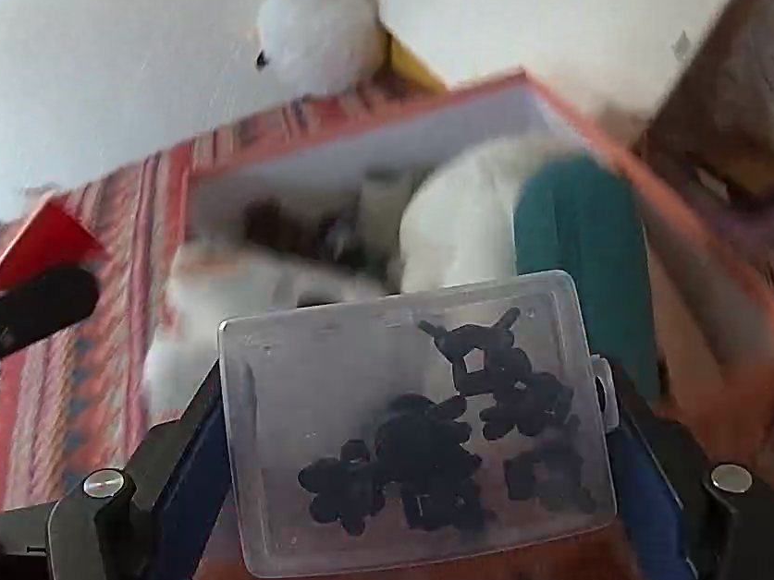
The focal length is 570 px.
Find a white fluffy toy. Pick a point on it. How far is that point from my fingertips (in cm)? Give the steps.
Where the fingertips would meet: at (420, 379), depth ≈ 12.9 cm
White fluffy toy: at (319, 31), depth ≈ 76.3 cm
Ahead = object depth - fingertip depth = 76.3 - 12.9 = 63.4 cm
Right of the fingertips ≈ -13.6 cm
Down from the fingertips ≈ -30.6 cm
Total distance = sqrt(ahead^2 + right^2 + down^2) = sqrt(63.4^2 + (-13.6)^2 + (-30.6)^2) = 71.7 cm
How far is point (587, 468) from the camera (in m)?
0.09
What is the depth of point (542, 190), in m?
0.29
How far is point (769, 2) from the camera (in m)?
0.42
